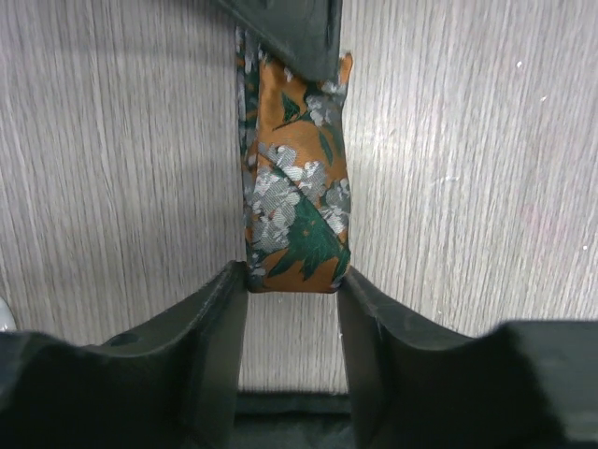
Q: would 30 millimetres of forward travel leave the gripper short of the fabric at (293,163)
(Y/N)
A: N
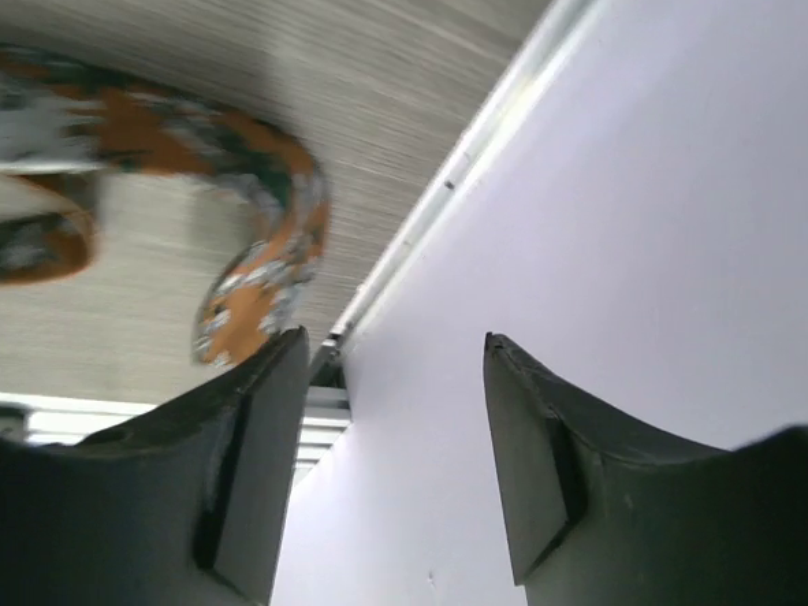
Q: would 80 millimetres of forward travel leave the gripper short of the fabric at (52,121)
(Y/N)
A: N
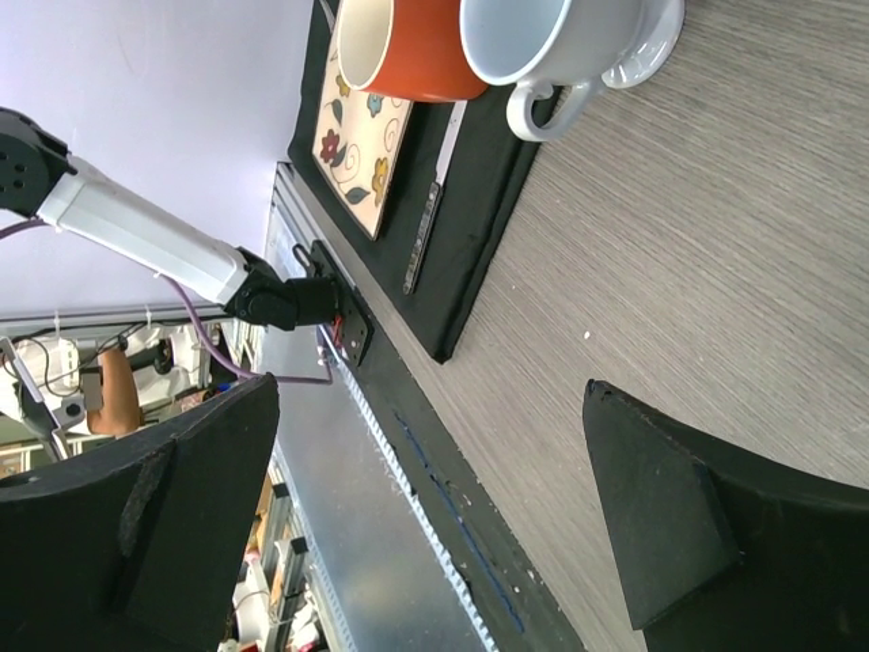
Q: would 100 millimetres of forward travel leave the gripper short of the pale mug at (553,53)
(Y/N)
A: Y
